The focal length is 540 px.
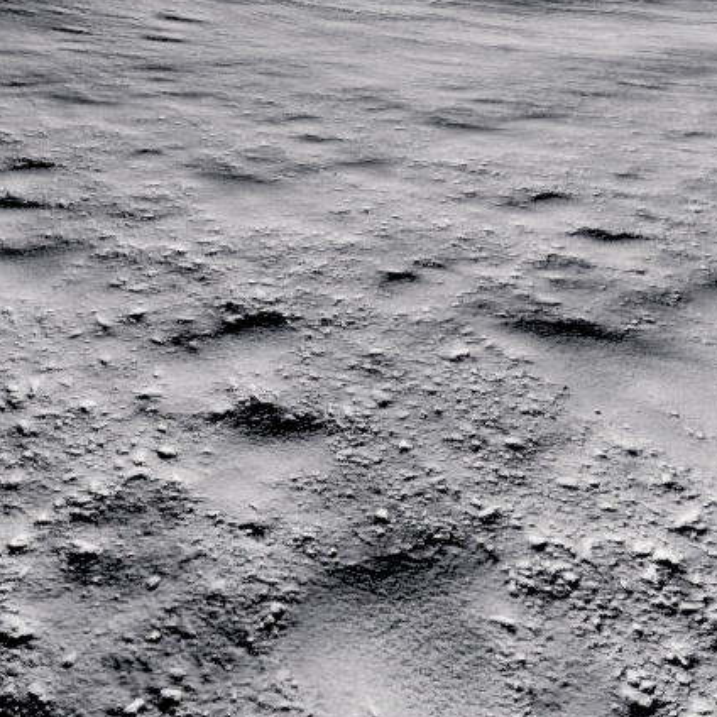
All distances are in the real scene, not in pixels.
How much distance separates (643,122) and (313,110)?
5240 mm

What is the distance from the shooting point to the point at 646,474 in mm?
3031

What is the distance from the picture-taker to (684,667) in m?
2.15

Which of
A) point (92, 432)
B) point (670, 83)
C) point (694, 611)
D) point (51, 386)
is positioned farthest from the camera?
point (670, 83)

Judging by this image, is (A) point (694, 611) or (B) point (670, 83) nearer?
(A) point (694, 611)

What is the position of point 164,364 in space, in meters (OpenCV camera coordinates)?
(-1.28, 0.05, 3.44)

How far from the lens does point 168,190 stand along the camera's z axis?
589 centimetres

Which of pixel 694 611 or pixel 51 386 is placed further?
pixel 51 386

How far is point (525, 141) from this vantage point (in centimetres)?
839

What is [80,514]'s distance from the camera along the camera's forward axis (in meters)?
2.42

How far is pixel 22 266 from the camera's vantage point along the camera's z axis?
430cm

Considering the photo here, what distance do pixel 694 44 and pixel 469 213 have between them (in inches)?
702

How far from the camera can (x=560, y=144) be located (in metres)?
8.30

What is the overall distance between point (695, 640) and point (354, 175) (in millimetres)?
5770

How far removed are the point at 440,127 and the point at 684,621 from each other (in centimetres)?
791

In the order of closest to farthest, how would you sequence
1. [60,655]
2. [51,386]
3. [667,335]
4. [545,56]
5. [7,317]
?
[60,655]
[51,386]
[7,317]
[667,335]
[545,56]

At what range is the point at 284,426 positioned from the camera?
121 inches

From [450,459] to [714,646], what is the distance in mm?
1339

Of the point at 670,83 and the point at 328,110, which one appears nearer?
the point at 328,110

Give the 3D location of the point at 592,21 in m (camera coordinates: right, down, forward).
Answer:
(8.91, -12.96, 23.93)

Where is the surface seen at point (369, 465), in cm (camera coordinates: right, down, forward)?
(5, 59, 291)

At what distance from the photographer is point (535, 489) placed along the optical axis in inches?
114

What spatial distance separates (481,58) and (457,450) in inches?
549
